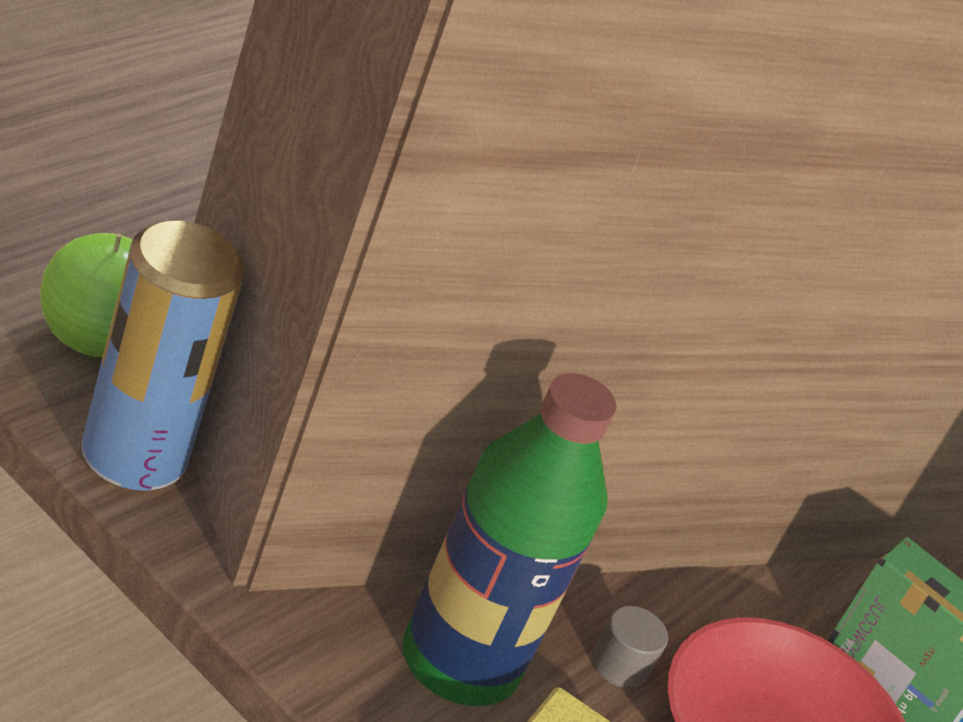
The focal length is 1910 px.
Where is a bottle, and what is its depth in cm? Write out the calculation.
Location: (513, 548)
Endpoints: (458, 509), (577, 566)
Size in the image = sqrt((577 - 458)^2 + (566 - 509)^2) = 132 px
Physical size ≈ 5.9 cm
Depth = focal length * physical size / size in the image = 1910 * 5.9 / 132 = 85.4 cm
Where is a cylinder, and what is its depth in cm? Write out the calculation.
Location: (629, 647)
Endpoints: (610, 681), (649, 611)
Size in the image = sqrt((649 - 610)^2 + (681 - 611)^2) = 80 px
Physical size ≈ 3.9 cm
Depth = focal length * physical size / size in the image = 1910 * 3.9 / 80 = 93.1 cm
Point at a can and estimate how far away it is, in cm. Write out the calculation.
Location: (161, 354)
Endpoints: (107, 343), (215, 369)
Size in the image = sqrt((215 - 107)^2 + (369 - 343)^2) = 111 px
Physical size ≈ 5.2 cm
Depth = focal length * physical size / size in the image = 1910 * 5.2 / 111 = 89.5 cm
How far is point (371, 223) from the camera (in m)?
0.77
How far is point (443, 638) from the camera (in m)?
0.88
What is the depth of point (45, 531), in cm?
208.3
